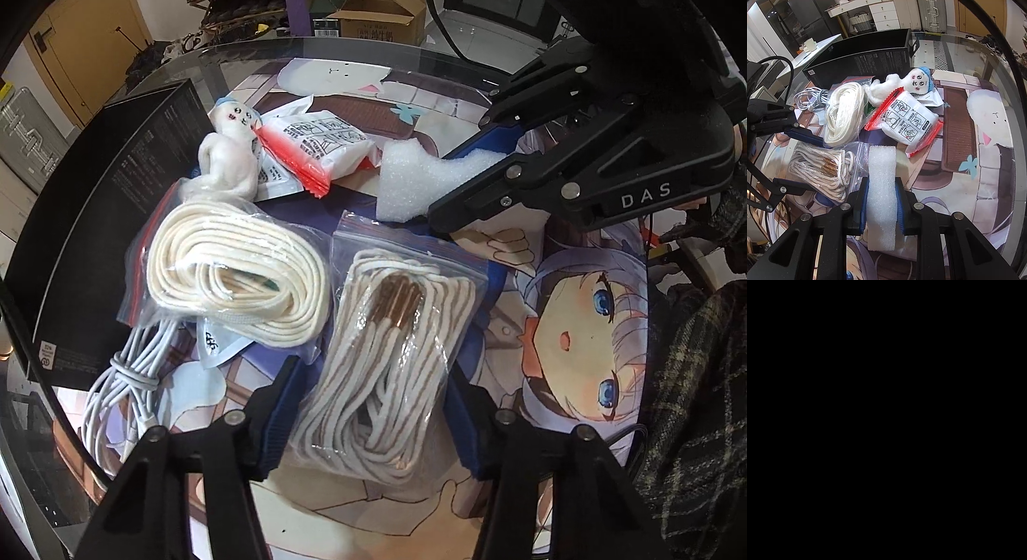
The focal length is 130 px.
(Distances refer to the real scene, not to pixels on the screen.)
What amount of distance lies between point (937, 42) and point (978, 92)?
4.900 feet

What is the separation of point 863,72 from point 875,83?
0.036m

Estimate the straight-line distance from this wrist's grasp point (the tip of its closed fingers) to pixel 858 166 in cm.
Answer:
3.4

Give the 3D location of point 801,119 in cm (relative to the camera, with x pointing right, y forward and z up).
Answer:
(-16.8, 22.1, 4.3)

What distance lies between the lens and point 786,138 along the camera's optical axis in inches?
8.15

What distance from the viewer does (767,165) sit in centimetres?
18.9

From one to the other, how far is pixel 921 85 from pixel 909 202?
13.9 cm

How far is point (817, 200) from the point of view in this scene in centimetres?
13.8

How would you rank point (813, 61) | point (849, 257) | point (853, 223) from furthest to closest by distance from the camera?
point (813, 61) → point (849, 257) → point (853, 223)

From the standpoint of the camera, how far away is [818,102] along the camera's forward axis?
0.656 feet

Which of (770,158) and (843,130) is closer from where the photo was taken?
(843,130)

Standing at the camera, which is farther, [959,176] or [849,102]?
[849,102]

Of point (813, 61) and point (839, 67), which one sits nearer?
point (839, 67)

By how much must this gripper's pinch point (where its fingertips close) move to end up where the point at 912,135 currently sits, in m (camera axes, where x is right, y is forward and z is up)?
(0.029, 0.000, 0.050)

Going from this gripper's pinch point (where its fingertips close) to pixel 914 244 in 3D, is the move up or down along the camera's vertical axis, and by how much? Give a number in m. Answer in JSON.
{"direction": "down", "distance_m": 0.056}

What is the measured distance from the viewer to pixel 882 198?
0.096m

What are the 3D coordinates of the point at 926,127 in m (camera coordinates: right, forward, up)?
(0.041, 0.131, 0.013)

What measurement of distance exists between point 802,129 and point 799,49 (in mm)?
2968

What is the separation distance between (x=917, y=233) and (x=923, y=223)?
0.036 ft

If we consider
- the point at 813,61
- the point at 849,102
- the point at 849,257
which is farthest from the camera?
the point at 813,61

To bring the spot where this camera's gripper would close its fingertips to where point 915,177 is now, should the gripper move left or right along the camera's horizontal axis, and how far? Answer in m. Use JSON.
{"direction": "right", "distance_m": 0.034}

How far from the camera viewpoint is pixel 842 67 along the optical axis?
0.170m

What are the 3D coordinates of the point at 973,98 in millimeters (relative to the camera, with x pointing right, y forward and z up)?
(135, 167, 67)

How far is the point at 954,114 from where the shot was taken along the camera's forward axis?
16.0cm

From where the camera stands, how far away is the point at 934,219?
0.063 metres

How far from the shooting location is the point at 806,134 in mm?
148

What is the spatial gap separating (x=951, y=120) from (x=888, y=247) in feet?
0.521
